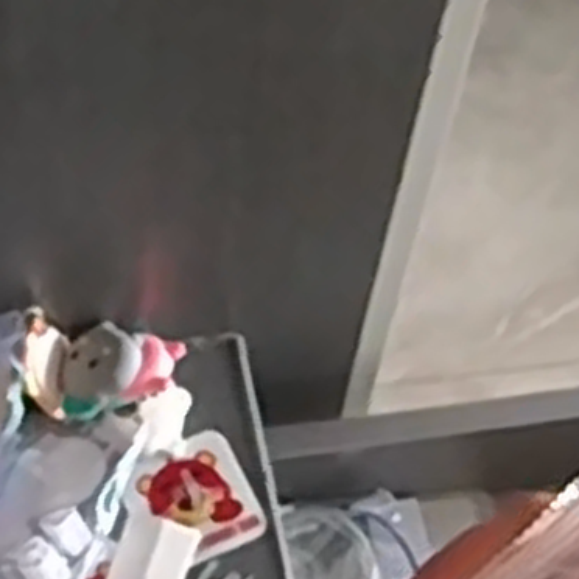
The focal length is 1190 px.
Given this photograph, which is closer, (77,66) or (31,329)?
(77,66)

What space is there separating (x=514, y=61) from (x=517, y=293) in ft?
1.032

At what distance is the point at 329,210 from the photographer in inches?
20.67

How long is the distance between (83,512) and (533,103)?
1197 millimetres

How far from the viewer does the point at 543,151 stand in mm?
1578

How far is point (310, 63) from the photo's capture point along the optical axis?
44.0cm

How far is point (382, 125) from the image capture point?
1.567 feet

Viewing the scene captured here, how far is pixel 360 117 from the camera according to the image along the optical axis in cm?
47.1

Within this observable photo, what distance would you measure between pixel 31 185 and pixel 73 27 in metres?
0.093

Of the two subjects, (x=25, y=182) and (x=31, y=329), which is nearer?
(x=25, y=182)

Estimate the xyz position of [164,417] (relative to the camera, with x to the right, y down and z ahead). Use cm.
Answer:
(-5.9, 6.0, 55.9)

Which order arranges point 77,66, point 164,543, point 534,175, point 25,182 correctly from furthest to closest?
1. point 534,175
2. point 164,543
3. point 25,182
4. point 77,66

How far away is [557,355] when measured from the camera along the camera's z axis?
4.572 feet

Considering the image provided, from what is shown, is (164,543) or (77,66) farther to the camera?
(164,543)

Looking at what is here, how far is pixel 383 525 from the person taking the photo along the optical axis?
2.147ft

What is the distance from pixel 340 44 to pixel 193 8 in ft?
0.198

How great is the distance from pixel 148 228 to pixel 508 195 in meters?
1.105

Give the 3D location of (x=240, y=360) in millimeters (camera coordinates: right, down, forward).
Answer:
(-24, 34, 585)

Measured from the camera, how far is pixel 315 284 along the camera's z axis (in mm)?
571

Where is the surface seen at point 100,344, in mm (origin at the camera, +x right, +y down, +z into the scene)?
(-86, 25, 537)

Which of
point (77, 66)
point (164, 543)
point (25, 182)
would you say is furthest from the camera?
point (164, 543)

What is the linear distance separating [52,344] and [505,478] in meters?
0.286

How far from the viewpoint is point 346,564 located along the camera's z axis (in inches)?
24.91
